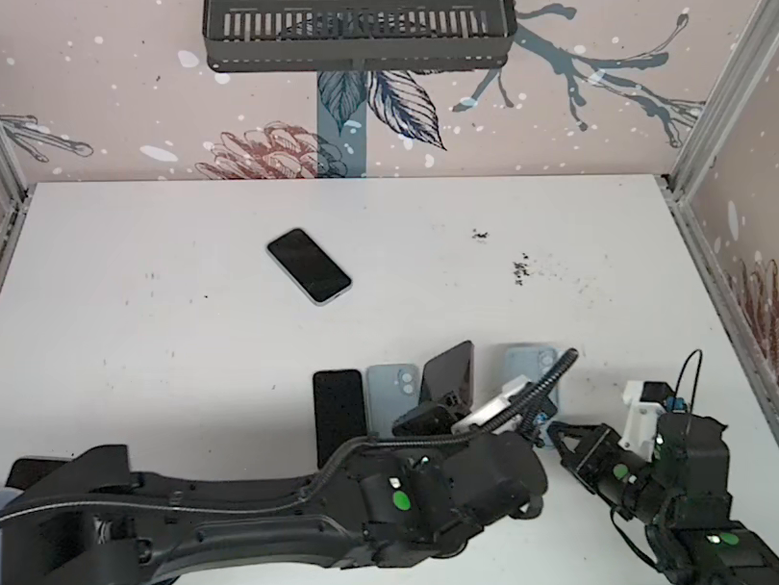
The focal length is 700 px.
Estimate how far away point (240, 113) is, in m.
1.197
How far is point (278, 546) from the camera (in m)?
0.496
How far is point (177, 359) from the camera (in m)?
1.023
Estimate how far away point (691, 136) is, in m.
1.222
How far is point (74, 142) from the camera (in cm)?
122.9
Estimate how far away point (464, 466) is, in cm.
56.3
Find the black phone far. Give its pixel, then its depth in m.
(318, 274), 1.147 m
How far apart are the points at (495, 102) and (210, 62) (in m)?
0.505
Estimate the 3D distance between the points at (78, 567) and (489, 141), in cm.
101.3
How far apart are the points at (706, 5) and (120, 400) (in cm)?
102.5
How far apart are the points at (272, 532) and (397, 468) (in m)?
0.140
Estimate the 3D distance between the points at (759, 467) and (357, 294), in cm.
58.7
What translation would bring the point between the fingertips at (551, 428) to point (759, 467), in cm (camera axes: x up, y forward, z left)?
-6.4, 5.0, -29.2
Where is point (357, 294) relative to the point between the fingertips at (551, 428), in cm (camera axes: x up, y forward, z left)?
15.2, 21.6, 22.9
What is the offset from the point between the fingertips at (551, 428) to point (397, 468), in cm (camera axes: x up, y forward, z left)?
4.4, -29.1, 22.8
